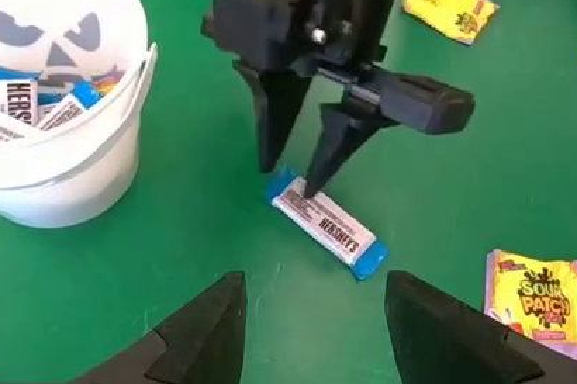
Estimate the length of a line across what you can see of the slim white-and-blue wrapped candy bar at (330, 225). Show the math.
True size ≈ 9.6 cm
Opposite edges: (275, 179), (378, 266)
Size in the image = √((378 − 275)² + (266 − 179)²) = 135 px
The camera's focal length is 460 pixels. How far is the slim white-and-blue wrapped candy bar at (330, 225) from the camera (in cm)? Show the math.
Distance from the camera = focal length × true size ÷ size in the image = 460 × 9.6 ÷ 135 = 32.7 cm
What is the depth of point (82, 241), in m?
0.30
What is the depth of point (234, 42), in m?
0.23
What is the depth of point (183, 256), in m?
0.30
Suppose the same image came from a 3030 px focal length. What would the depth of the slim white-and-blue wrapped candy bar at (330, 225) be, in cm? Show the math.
Distance from the camera = focal length × true size ÷ size in the image = 3030 × 9.6 ÷ 135 = 215.5 cm
